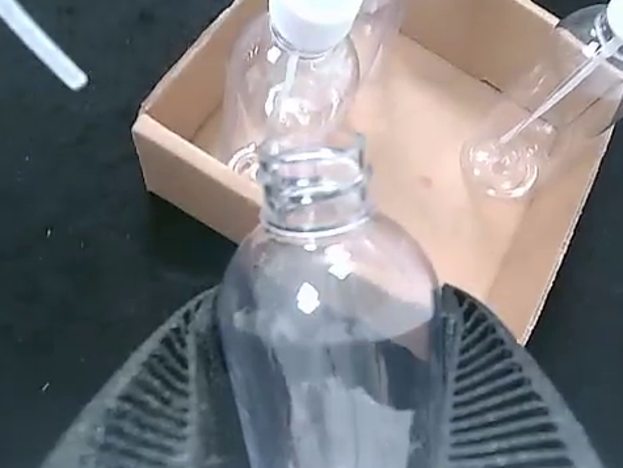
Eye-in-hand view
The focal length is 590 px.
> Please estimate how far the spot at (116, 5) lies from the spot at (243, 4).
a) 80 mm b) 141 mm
a) 80 mm
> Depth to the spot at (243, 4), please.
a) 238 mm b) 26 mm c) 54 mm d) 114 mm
a) 238 mm
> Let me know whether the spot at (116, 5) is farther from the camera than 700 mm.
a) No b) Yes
a) No
